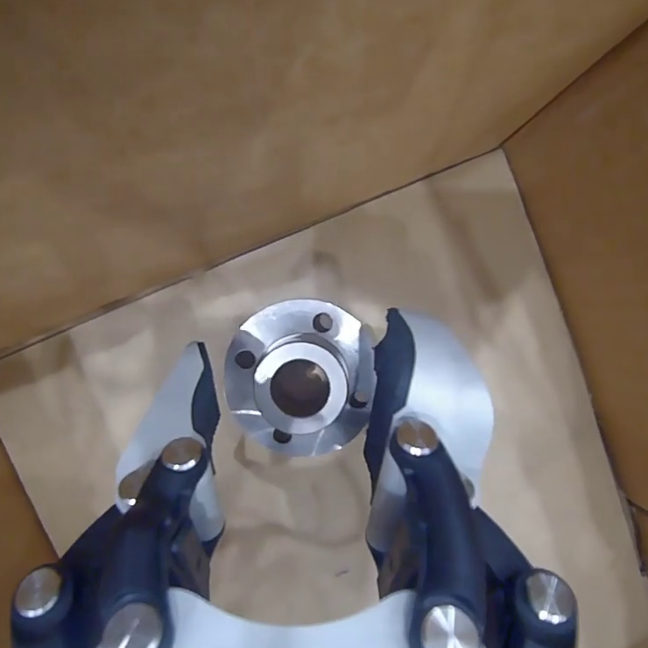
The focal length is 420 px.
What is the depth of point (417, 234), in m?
0.148
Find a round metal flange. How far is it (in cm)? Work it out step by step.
Position in the image: (299, 388)
Edge pixels: (299, 299), (299, 455)
Span in the image = 455 − 299 = 156 px
Actual span ≈ 5.4 cm
Distance from the camera = focal length × actual span ÷ span in the image = 420 × 5.4 ÷ 156 = 14.5 cm
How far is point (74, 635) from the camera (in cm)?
6.4
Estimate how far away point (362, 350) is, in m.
0.143
